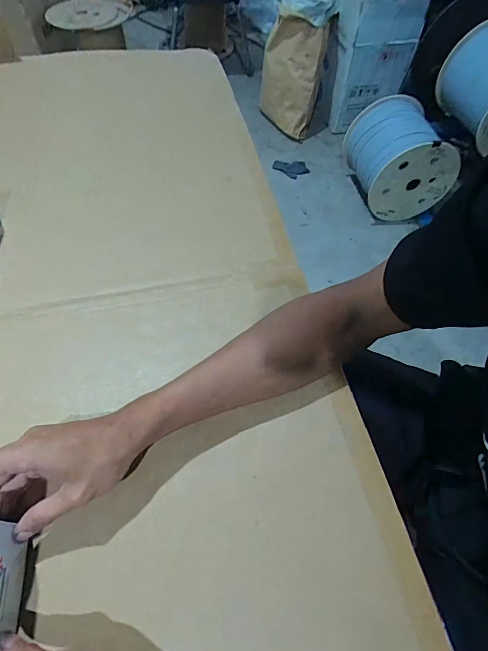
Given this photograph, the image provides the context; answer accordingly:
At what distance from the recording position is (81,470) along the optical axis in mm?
313

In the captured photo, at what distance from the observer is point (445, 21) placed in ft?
4.61

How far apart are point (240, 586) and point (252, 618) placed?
0.02 m

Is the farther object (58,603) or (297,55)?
(297,55)

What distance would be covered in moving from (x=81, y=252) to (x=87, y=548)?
0.36m

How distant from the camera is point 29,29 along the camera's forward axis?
177.6 cm

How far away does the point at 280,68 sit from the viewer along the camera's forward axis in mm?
1764

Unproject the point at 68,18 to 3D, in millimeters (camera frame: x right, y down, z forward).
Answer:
(-783, -1368, 1751)

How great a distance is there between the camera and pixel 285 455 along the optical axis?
38.7cm

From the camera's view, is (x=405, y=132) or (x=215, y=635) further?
(x=405, y=132)

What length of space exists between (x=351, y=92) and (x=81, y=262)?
176.1 centimetres

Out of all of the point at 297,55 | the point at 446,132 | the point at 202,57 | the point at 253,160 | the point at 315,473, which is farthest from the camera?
the point at 446,132

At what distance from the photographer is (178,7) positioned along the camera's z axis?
6.475 ft

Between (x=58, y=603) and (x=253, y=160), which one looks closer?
(x=58, y=603)

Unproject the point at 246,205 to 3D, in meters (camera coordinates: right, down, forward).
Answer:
(0.004, -0.181, 0.591)

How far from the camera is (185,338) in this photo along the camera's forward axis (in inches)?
18.47

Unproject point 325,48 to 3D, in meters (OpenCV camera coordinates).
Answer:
(0.372, -1.263, 1.790)

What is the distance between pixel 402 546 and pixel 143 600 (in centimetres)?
22.5

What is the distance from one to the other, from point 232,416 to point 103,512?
0.15 metres

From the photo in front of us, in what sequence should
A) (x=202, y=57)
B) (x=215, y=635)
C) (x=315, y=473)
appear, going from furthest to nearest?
1. (x=202, y=57)
2. (x=315, y=473)
3. (x=215, y=635)

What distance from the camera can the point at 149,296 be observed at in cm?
48.9

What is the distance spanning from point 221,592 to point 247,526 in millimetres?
54

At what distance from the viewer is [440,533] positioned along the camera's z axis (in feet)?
1.43
